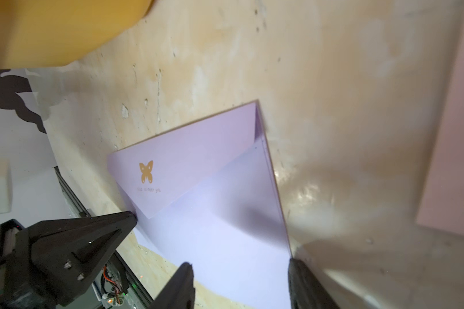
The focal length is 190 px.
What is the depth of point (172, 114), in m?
0.12
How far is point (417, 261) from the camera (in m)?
0.06
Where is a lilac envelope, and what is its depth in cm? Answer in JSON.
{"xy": [203, 196], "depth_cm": 12.9}
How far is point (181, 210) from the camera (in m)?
0.15
